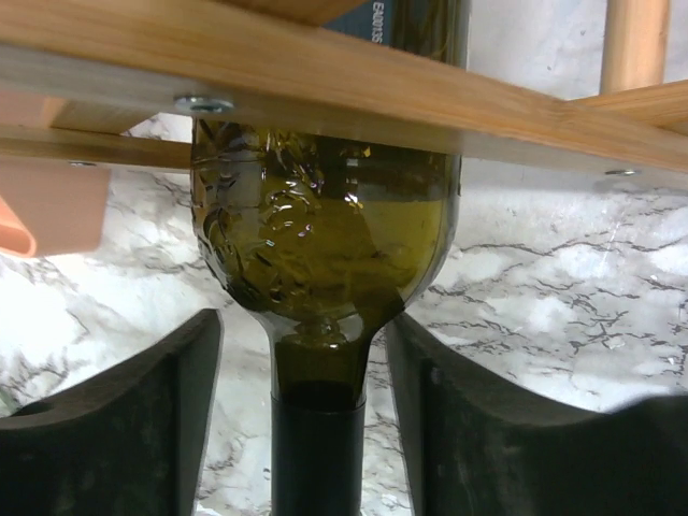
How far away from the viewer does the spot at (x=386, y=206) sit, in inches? The camera is 4.1 inches from the spot at (x=386, y=206).
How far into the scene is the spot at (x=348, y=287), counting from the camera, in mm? That's 108 millimeters.
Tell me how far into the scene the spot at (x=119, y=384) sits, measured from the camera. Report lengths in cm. 8.6 centimeters from the camera.
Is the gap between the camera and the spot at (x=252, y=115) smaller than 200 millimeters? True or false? true
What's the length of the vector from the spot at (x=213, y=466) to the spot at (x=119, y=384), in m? Looks like 0.172 meters.
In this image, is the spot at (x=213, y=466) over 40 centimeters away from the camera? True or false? false
